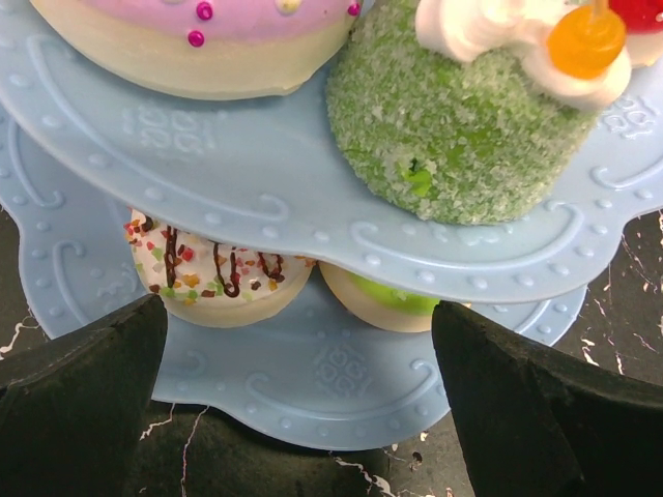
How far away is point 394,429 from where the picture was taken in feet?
0.502

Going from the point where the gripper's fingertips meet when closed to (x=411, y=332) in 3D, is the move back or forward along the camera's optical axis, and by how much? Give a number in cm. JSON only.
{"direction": "forward", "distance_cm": 3.2}

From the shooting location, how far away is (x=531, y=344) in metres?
0.106

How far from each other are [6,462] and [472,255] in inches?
3.45

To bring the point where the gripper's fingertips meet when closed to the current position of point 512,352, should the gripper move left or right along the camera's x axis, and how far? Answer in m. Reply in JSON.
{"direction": "right", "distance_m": 0.050}

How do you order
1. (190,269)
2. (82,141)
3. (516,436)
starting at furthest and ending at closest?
1. (190,269)
2. (516,436)
3. (82,141)

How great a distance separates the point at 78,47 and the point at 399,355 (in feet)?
0.472

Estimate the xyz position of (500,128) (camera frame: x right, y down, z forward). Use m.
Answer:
(0.028, -0.020, 0.075)

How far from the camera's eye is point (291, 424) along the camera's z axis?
14.7 cm

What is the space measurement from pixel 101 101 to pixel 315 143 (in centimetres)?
4.2

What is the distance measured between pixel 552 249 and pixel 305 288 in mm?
107

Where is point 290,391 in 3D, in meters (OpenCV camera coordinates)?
(-0.015, 0.051, 0.157)

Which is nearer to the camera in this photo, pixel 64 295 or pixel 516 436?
pixel 516 436

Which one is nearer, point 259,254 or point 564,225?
point 564,225

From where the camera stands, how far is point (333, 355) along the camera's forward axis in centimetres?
17.1

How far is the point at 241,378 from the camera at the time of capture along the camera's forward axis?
0.513ft

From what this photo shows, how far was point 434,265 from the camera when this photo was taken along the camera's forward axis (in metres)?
0.082

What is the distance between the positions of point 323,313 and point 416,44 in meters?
0.122

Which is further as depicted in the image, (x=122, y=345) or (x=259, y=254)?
(x=259, y=254)

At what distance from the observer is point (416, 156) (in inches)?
3.20

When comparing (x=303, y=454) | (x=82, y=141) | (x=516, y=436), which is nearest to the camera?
(x=82, y=141)

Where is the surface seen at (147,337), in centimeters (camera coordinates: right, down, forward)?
(-5.5, 2.6, 13.0)

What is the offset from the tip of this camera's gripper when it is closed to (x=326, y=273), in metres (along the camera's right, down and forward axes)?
(0.009, -0.009, 0.025)

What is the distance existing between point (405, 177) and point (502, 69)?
0.075 feet

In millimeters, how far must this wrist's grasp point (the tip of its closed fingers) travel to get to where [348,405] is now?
41

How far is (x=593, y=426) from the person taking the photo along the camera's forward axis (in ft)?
0.230

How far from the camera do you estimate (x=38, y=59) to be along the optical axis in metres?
0.072
